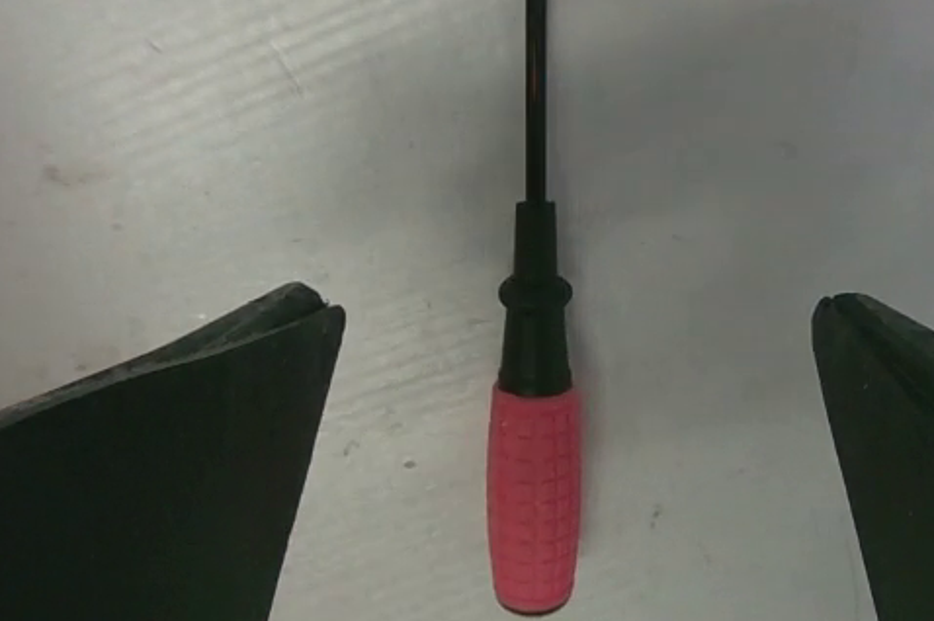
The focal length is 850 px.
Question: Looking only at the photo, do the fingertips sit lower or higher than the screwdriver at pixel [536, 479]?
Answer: higher

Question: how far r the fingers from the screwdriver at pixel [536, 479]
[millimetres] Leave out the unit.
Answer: 63

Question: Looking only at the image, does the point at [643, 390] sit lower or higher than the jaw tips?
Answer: lower

